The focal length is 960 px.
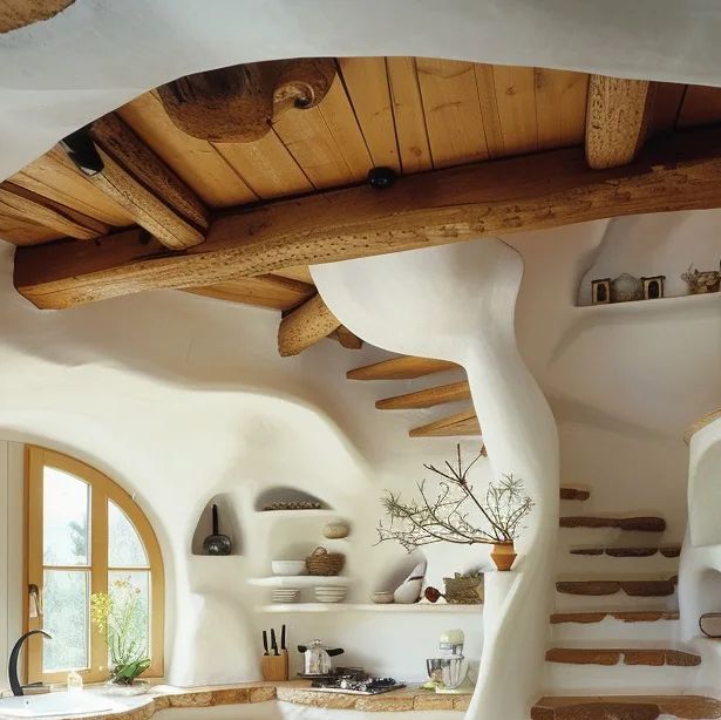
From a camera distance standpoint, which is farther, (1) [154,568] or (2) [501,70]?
(1) [154,568]

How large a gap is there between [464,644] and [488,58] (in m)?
4.85

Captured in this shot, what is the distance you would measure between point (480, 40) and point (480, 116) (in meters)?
1.56

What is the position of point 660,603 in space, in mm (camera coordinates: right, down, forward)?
(1508, 1222, 4844)

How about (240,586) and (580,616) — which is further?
(240,586)

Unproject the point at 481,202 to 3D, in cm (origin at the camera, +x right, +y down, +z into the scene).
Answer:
(40, -52, 319)

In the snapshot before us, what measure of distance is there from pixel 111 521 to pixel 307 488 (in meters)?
1.22

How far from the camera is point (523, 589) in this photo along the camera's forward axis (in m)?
4.42

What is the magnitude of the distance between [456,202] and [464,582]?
3.09 metres

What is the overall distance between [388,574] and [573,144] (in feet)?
12.2

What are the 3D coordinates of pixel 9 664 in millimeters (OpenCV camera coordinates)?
(-1748, 1517, 4809)

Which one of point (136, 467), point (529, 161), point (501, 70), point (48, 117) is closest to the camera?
point (48, 117)

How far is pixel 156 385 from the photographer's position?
494cm

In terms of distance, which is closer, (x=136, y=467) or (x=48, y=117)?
(x=48, y=117)

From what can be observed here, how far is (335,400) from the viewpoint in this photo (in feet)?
19.4

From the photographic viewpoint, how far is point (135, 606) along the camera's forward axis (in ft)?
18.9

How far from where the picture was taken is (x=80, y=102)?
1.62 metres

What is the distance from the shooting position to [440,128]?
9.70 feet

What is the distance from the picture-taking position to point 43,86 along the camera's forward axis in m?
1.56

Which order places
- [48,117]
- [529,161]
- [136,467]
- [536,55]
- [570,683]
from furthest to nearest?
[136,467] > [570,683] > [529,161] > [48,117] > [536,55]

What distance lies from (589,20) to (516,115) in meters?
1.60

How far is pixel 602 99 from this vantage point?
8.40 ft

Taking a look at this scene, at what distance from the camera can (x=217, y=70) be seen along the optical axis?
2236 millimetres
